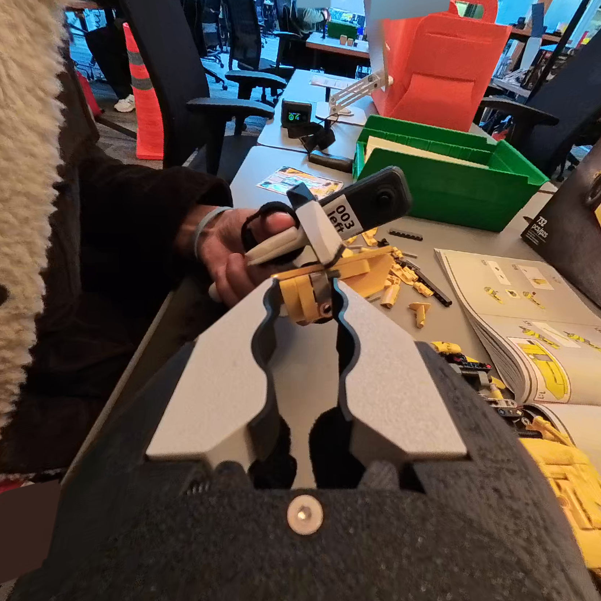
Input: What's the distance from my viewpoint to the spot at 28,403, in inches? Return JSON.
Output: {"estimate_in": 9}
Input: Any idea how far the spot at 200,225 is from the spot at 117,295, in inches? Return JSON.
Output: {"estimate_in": 5}
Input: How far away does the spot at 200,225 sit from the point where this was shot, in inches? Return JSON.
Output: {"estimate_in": 11}
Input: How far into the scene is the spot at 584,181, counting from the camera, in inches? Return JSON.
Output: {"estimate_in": 17}
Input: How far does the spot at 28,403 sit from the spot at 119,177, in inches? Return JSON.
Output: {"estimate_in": 8}
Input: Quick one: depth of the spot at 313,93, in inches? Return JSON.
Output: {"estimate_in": 47}
